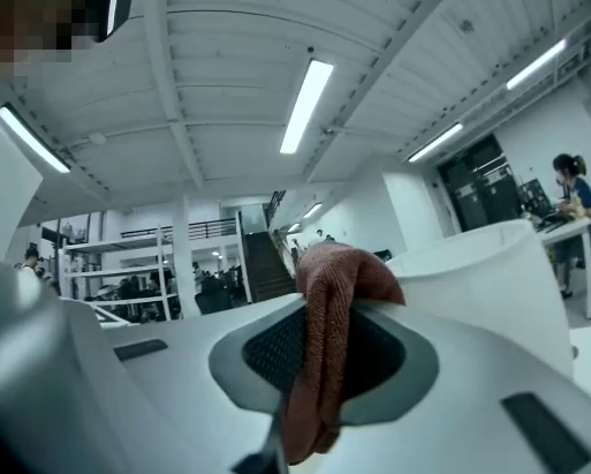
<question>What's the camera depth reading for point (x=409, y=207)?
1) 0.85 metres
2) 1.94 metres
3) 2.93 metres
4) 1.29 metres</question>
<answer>3) 2.93 metres</answer>
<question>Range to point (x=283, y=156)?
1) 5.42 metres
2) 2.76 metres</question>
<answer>2) 2.76 metres</answer>
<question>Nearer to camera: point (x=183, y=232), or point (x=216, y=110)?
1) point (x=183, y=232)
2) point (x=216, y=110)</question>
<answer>2) point (x=216, y=110)</answer>
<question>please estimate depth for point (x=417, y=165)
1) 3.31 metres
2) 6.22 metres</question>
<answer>1) 3.31 metres</answer>
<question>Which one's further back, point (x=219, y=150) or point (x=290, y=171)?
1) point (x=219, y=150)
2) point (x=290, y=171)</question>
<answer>2) point (x=290, y=171)</answer>
